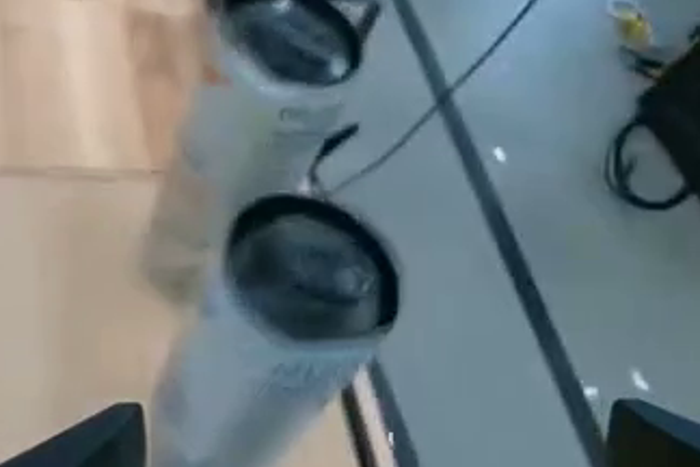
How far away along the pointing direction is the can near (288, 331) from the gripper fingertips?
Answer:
Approximately 0.080 m
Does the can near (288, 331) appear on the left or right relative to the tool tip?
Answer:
Left
